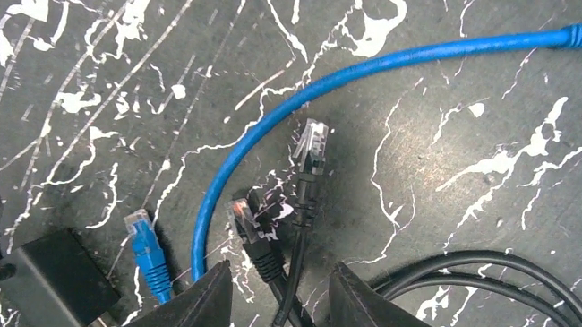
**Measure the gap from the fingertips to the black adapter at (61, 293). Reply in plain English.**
Straight-line range from the fingertips to the black adapter at (61, 293): 104 mm.

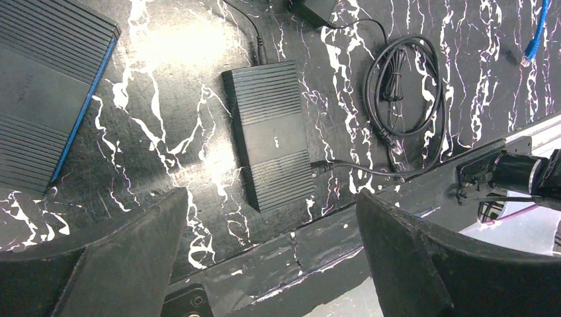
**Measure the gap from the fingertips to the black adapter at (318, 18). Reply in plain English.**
Straight-line range from the fingertips to the black adapter at (318, 18): 210 mm.

